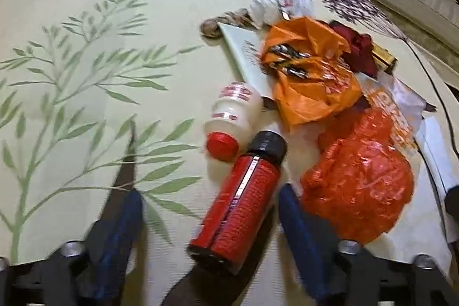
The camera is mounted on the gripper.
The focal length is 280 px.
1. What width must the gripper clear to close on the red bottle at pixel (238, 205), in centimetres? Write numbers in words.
two centimetres
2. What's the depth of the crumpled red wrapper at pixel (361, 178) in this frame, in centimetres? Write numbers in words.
ten centimetres
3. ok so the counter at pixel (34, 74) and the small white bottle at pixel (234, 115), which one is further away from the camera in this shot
the counter
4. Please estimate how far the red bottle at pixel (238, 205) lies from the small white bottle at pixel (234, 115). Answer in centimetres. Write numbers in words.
five centimetres
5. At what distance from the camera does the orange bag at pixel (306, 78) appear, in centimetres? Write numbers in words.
fifteen centimetres
